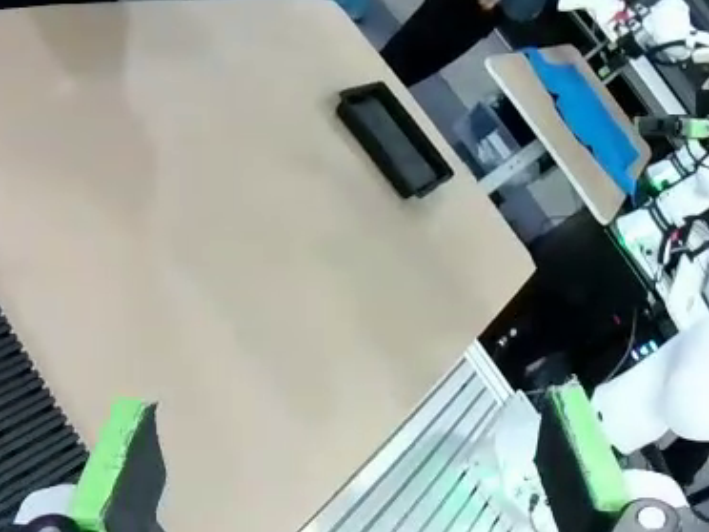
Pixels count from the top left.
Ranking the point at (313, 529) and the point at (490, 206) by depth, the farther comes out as the point at (490, 206).
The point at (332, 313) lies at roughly 74.6 centimetres from the camera.
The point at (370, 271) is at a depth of 83.1 centimetres.
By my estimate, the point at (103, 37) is 72.5 centimetres from the camera.
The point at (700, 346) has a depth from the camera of 82.4 centimetres.
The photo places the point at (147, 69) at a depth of 74.6 centimetres.
